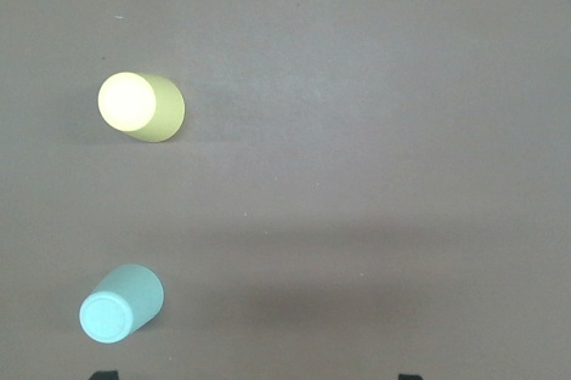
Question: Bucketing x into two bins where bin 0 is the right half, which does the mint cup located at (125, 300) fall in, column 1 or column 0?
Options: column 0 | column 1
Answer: column 1

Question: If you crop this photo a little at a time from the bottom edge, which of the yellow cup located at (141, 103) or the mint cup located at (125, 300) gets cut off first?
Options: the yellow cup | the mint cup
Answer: the mint cup

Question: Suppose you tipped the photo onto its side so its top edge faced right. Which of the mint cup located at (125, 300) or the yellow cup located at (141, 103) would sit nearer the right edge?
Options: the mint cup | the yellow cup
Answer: the yellow cup

